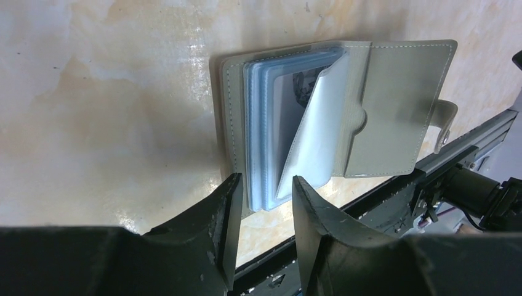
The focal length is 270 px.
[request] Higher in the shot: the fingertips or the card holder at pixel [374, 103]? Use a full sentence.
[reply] The card holder at pixel [374, 103] is higher in the shot.
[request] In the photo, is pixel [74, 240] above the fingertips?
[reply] No.
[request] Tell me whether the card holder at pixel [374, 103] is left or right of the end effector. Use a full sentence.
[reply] In this image, the card holder at pixel [374, 103] sits on the gripper's right.
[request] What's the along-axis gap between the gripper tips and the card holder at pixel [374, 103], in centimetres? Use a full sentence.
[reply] The along-axis distance from the fingertips to the card holder at pixel [374, 103] works out to 5.7 cm.
